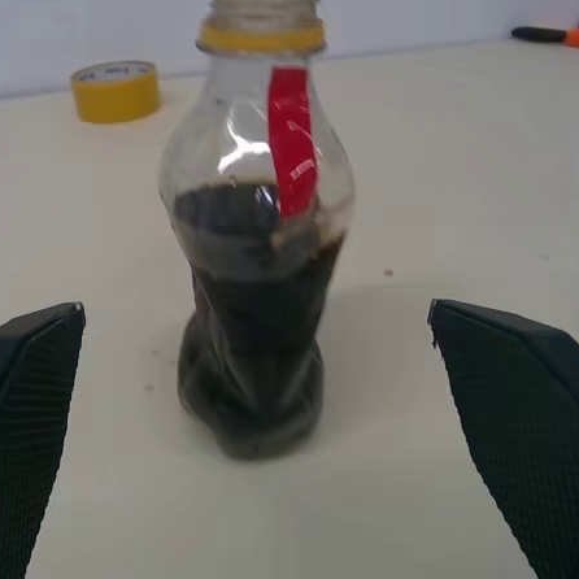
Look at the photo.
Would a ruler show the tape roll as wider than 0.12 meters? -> No.
